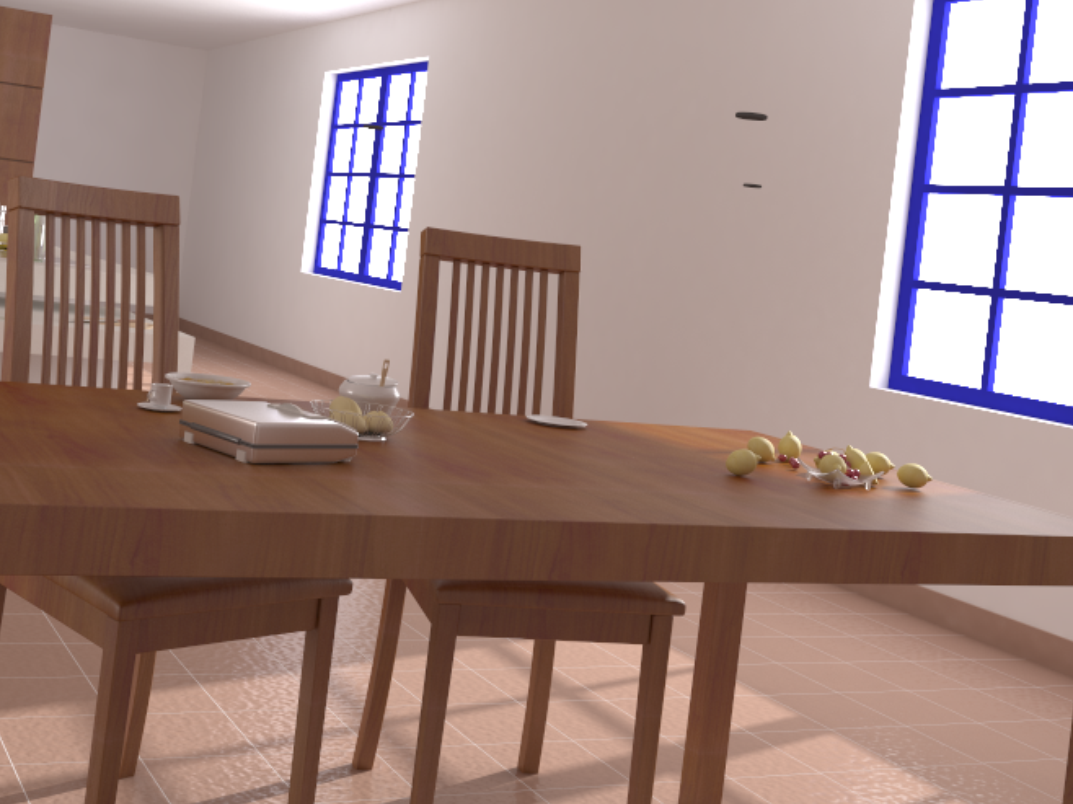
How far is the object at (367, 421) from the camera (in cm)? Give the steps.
Edges: (309, 408), (404, 426)
Real size ≈ 14.2 cm
Apparent size = √((404 − 309)² + (426 − 408)²) = 97 px
Focal length ≈ 1450 px
Depth = focal length × real size ÷ apparent size = 1450 × 14.2 ÷ 97 = 212.3 cm
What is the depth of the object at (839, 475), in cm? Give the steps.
Edges: (801, 462), (872, 487)
Real size ≈ 11.5 cm
Apparent size = √((872 − 801)² + (487 − 462)²) = 75 px
Depth = focal length × real size ÷ apparent size = 1450 × 11.5 ÷ 75 = 222.3 cm
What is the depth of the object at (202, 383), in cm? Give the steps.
Edges: (171, 385), (249, 385)
Real size ≈ 12.4 cm
Apparent size = 249 − 171 = 78 px
Depth = focal length × real size ÷ apparent size = 1450 × 12.4 ÷ 78 = 230.5 cm
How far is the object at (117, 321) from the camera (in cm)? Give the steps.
Edges: (83, 321), (153, 322)
Real size ≈ 22.5 cm
Apparent size = √((153 − 83)² + (322 − 321)²) = 70 px
Depth = focal length × real size ÷ apparent size = 1450 × 22.5 ÷ 70 = 466.1 cm
